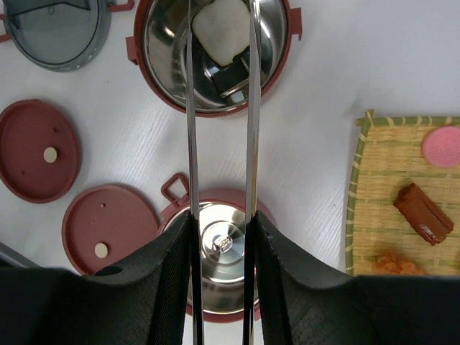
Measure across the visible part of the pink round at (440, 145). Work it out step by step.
Actual size: about 4.2 cm
Edges: (440, 128), (440, 167)
Size in the image = 167 - 128 = 39 px
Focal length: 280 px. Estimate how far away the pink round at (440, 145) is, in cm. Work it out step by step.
Distance from the camera = focal length * actual size / size in the image = 280 * 4.2 / 39 = 30.2 cm
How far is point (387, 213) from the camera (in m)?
0.325
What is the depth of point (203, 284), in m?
0.360
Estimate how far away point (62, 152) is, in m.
0.385
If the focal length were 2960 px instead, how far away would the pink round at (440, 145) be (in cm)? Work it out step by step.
Distance from the camera = focal length * actual size / size in the image = 2960 * 4.2 / 39 = 318.8 cm
